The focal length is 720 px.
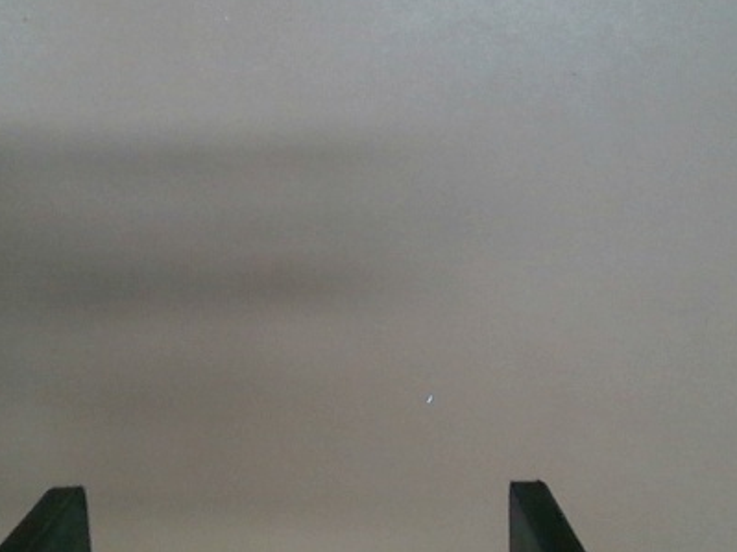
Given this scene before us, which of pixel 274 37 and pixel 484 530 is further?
pixel 484 530

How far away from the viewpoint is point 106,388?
2.028 feet

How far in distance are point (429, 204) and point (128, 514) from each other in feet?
1.296

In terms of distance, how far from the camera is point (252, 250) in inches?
22.57

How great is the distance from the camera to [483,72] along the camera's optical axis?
0.523m

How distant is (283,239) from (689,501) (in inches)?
16.25

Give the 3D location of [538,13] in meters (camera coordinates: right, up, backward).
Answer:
(0.123, 0.190, -0.509)

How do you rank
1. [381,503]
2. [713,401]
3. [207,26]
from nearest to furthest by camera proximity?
1. [207,26]
2. [713,401]
3. [381,503]

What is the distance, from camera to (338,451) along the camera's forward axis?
0.627 m

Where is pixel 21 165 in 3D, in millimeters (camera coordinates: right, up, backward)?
(-279, 89, -559)

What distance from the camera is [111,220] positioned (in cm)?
57.0

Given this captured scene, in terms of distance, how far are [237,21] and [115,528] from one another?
1.530 ft

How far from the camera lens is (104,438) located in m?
0.633

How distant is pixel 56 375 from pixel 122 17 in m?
0.309

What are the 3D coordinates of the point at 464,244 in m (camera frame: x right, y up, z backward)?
(0.075, 0.025, -0.565)

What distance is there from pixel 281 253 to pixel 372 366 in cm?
12.1

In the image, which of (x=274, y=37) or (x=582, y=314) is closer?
(x=274, y=37)

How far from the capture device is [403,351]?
595mm

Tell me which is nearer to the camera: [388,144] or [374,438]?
[388,144]

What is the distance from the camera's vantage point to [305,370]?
0.604m

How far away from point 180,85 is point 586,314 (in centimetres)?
36.6

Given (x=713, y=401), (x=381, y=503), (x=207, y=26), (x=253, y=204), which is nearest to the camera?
(x=207, y=26)

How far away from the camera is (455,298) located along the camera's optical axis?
57.9 cm
